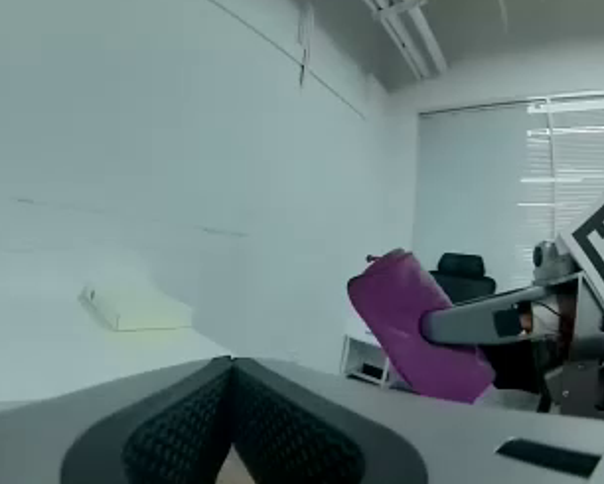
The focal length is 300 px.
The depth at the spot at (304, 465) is 3.0 inches.
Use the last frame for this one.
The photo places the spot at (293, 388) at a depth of 3.6 inches.
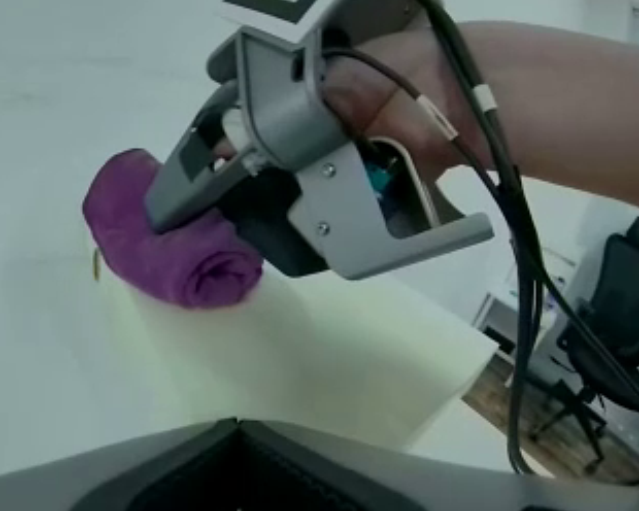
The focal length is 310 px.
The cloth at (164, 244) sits 6.7 inches from the camera.
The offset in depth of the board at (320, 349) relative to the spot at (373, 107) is 2.2 inches.
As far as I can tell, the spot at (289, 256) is 6.9 inches from the camera.
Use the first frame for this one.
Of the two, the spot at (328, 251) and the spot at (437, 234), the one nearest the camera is the spot at (328, 251).
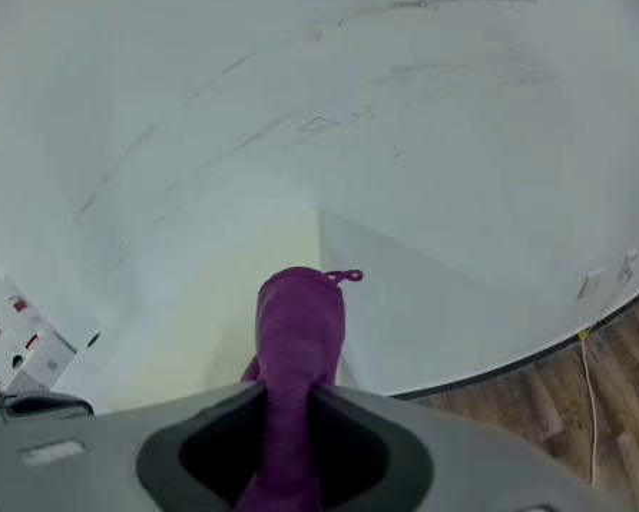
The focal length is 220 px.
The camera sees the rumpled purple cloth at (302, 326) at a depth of 4.1 inches.
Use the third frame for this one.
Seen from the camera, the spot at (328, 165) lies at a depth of 13.3 inches.
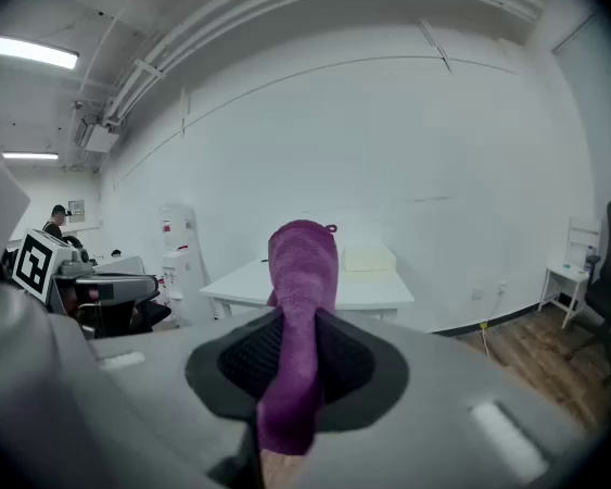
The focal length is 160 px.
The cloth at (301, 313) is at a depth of 3.9 inches.
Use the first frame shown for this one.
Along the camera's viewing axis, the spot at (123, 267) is 38.5 inches out.
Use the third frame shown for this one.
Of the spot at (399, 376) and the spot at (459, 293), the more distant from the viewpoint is the spot at (399, 376).
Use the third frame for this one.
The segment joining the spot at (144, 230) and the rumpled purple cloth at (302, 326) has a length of 18.8 inches.
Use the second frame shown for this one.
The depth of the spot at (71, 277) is 9.6 inches.
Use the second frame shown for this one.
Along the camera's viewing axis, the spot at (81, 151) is 9.6 inches out.
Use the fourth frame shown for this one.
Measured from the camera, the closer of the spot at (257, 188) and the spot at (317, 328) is the spot at (317, 328).
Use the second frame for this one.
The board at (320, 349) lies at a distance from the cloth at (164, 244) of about 4.4 inches.
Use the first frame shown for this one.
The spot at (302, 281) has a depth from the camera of 75.0 inches.
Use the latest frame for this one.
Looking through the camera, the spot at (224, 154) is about 47.7 inches away.
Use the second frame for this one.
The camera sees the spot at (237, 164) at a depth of 5.5 inches.
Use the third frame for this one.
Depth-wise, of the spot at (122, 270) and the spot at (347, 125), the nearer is the spot at (347, 125).
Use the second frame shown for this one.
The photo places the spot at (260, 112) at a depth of 4.3 inches.
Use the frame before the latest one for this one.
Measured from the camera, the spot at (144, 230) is 15.1 inches away.
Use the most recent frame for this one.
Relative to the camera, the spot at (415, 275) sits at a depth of 40.5 inches.
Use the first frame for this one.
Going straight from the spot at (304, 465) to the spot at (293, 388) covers 0.9 inches.
